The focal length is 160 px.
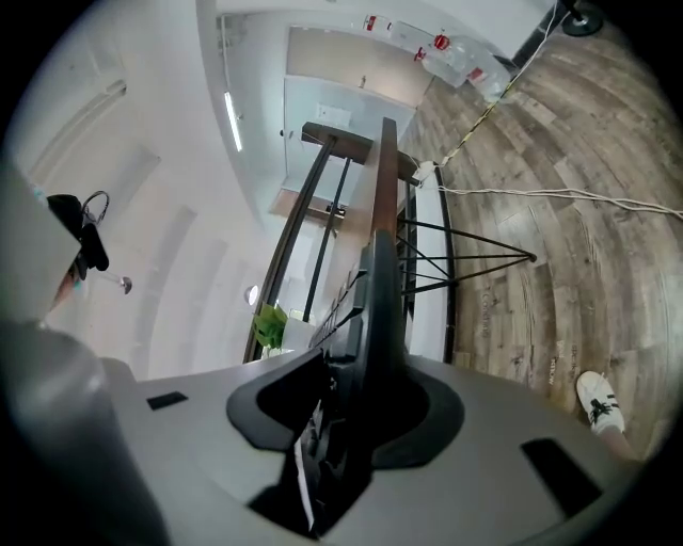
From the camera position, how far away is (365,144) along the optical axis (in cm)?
120.2

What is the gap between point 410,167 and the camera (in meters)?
1.258

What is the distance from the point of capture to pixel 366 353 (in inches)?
2.60

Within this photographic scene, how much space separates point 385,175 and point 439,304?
2.948 feet

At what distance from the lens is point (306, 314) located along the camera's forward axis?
76.3 cm

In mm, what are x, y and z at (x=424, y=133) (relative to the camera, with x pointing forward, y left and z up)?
(1540, -998, 1718)

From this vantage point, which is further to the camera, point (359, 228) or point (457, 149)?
point (457, 149)

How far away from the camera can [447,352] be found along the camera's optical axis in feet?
2.372

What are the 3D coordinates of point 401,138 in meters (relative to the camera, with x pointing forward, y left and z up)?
(2.313, -1.023, 2.369)

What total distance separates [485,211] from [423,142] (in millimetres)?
1496

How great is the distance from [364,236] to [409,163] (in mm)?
1546

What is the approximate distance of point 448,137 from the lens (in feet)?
3.540

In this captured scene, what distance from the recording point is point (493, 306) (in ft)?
1.892

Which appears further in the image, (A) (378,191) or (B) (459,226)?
(B) (459,226)

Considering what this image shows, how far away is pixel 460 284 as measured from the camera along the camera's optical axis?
800 mm

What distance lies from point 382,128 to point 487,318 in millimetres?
843

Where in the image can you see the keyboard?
(374, 287)

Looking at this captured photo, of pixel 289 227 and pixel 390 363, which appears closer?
pixel 390 363
